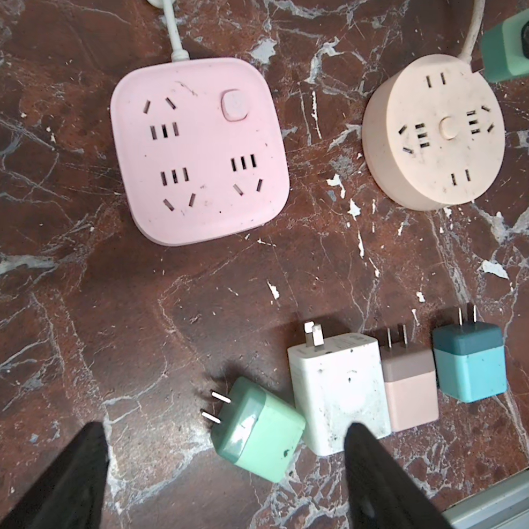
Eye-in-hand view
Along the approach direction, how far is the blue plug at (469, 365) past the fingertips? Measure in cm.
About 12.5 centimeters.
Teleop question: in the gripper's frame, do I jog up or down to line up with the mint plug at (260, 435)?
Down.
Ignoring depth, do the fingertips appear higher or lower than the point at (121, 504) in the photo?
Higher.
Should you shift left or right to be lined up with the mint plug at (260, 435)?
Right.
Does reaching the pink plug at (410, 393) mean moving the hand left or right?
Right.
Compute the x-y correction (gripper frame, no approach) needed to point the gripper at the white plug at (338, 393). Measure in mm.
Right by 68 millimeters, down by 90 millimeters.
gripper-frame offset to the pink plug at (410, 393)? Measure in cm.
Right by 12.2 centimeters, down by 10.4 centimeters, forward by 10.9 centimeters.
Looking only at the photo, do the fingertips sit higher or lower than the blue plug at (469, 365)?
Lower.
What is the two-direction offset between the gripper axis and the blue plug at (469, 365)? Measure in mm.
Right by 169 millimeters, down by 98 millimeters.
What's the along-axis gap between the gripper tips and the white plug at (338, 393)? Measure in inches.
About 3.8 inches.
